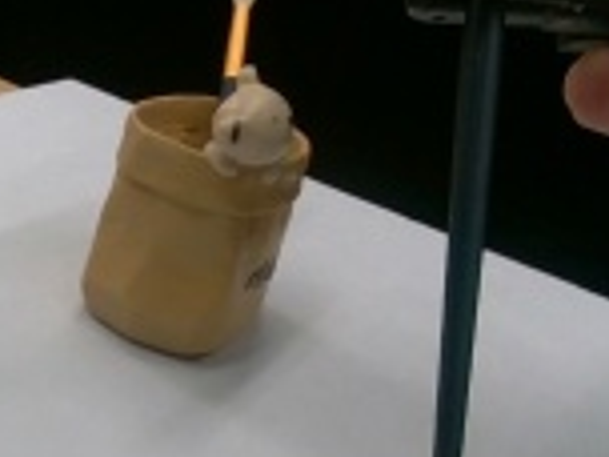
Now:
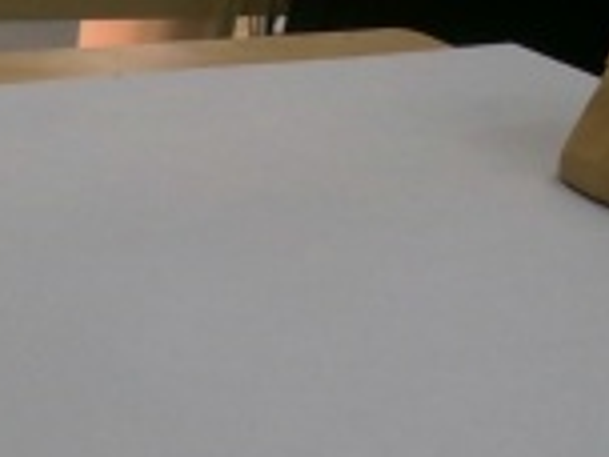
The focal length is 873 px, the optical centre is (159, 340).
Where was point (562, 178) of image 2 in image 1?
[92, 313]
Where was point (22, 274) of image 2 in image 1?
out of view
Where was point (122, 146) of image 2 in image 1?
out of view
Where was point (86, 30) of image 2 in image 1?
out of view
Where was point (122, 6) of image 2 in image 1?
out of view
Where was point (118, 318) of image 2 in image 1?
out of view
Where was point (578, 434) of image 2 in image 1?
out of view
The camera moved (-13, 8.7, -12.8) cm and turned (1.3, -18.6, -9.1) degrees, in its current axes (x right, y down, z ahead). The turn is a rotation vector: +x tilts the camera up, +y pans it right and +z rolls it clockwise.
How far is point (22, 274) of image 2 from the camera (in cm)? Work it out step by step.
In image 1: out of view, so can't triangulate
Depth: about 29.8 cm
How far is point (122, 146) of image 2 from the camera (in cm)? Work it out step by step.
In image 1: out of view, so can't triangulate
Depth: about 40.4 cm
